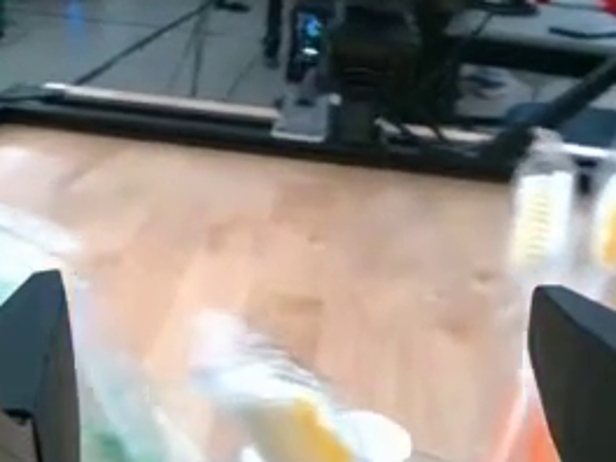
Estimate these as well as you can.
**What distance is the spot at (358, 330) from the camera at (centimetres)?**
47.5

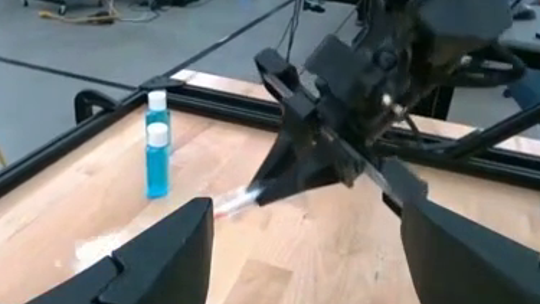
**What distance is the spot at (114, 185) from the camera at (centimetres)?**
58.3

